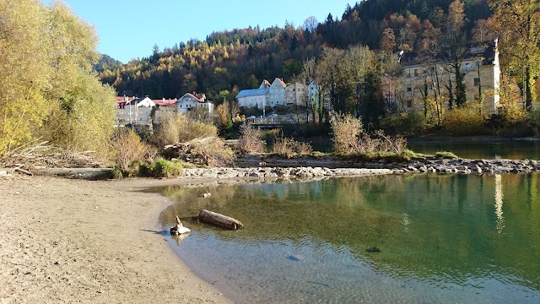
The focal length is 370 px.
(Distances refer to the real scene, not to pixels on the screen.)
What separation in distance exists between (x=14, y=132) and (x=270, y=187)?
483 inches

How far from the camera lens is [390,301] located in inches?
264

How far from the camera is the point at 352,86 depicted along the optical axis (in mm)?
56062

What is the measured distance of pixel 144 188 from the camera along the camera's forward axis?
62.8 feet

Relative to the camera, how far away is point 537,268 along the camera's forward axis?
8133mm

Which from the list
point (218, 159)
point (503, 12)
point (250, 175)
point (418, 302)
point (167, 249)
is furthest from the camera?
point (503, 12)

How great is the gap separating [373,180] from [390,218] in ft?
31.6

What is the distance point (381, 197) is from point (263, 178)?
8.85 m

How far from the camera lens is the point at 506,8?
1582 inches

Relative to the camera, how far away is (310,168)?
26.8 m

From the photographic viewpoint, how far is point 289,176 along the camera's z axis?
24562 mm

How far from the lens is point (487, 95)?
164 feet

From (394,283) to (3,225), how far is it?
9.38m

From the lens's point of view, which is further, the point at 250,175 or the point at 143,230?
the point at 250,175

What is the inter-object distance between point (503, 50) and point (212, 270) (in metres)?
48.7

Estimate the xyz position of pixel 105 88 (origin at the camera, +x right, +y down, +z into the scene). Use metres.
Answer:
(-12.84, -4.96, 29.14)

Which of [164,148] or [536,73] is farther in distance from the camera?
[536,73]

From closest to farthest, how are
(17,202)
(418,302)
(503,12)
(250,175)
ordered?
1. (418,302)
2. (17,202)
3. (250,175)
4. (503,12)

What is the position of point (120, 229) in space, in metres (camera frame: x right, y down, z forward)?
(-4.32, 2.23, 10.80)

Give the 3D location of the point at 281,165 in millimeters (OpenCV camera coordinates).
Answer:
(972, 1188, 31938)

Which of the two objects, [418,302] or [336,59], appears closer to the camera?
[418,302]

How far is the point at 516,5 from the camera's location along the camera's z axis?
38.9m

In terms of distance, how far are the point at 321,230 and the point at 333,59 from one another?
52.3 meters
